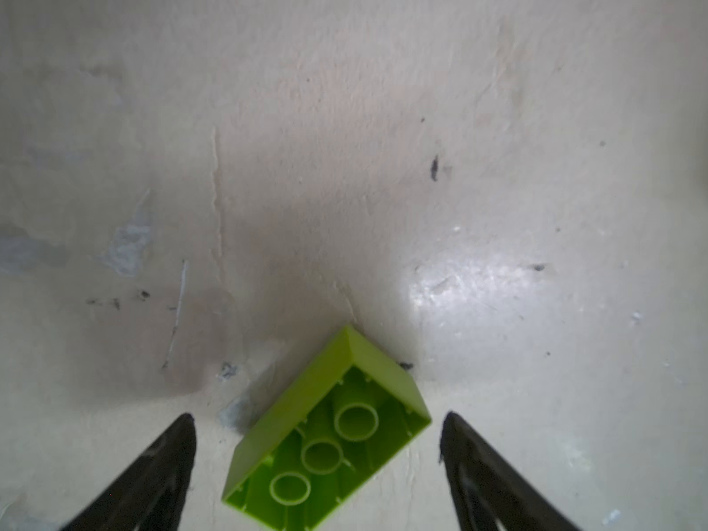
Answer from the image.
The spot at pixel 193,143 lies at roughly 8.0 cm from the camera.
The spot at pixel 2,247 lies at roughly 8.1 cm from the camera.
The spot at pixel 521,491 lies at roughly 7.1 cm from the camera.
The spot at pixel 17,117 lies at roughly 7.2 cm from the camera.
